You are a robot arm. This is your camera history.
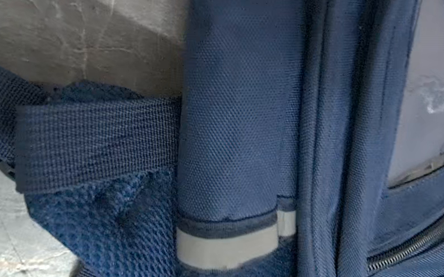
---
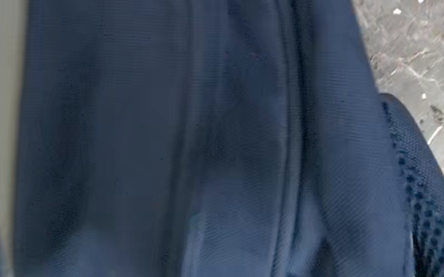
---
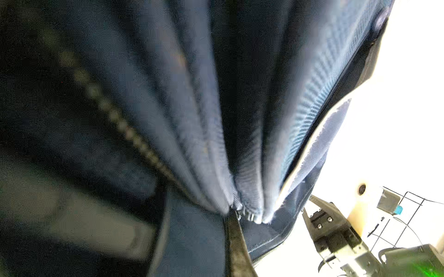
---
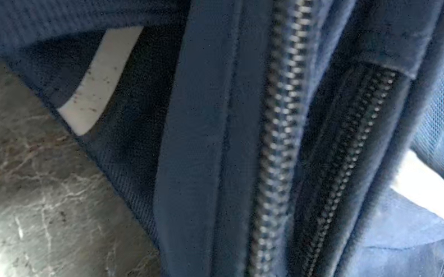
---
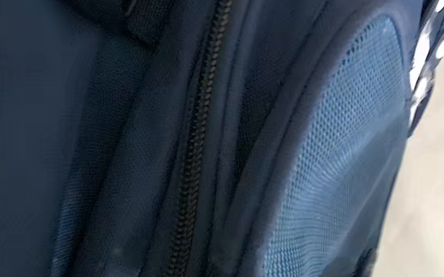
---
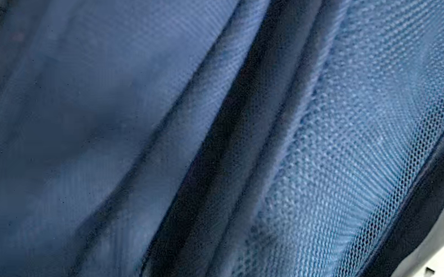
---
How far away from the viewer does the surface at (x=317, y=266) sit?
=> Along the camera's viewing axis, the surface at (x=317, y=266) is 12.3 centimetres out.
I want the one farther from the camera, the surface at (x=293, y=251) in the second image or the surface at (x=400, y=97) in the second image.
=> Depth comparison of the surface at (x=293, y=251) in the second image and the surface at (x=400, y=97) in the second image: the farther is the surface at (x=400, y=97) in the second image.
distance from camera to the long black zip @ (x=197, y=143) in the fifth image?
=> Seen from the camera, the long black zip @ (x=197, y=143) in the fifth image lies at a depth of 8.9 centimetres.
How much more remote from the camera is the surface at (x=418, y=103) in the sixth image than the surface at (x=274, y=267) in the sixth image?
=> Subtracting the depth of the surface at (x=274, y=267) in the sixth image from that of the surface at (x=418, y=103) in the sixth image gives 2.3 centimetres.
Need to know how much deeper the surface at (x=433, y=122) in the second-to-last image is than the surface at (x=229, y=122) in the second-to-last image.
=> The depth gap between the surface at (x=229, y=122) in the second-to-last image and the farther surface at (x=433, y=122) in the second-to-last image is 62.6 centimetres.
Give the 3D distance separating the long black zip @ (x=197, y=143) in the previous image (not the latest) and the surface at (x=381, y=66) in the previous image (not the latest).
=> From the long black zip @ (x=197, y=143) in the previous image (not the latest) to the surface at (x=381, y=66) in the previous image (not the latest) it is 6.4 centimetres.
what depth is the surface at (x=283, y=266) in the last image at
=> The surface at (x=283, y=266) in the last image has a depth from the camera of 10.8 centimetres.
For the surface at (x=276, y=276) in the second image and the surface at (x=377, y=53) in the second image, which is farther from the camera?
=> Seen from the camera, of the surface at (x=276, y=276) in the second image and the surface at (x=377, y=53) in the second image the further one is the surface at (x=377, y=53) in the second image.
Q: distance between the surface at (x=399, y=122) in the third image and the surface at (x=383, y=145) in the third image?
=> The segment joining the surface at (x=399, y=122) in the third image and the surface at (x=383, y=145) in the third image has a length of 8.7 centimetres.
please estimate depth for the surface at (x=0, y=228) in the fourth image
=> Judging by eye, the surface at (x=0, y=228) in the fourth image is 9.7 centimetres from the camera.
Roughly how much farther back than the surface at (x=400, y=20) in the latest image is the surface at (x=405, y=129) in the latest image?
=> Compared with the surface at (x=400, y=20) in the latest image, the surface at (x=405, y=129) in the latest image is farther from the lens by 3.5 centimetres.
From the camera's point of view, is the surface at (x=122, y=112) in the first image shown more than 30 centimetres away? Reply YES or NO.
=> NO
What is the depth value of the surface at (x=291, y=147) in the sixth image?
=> The camera sees the surface at (x=291, y=147) in the sixth image at a depth of 9.4 centimetres.
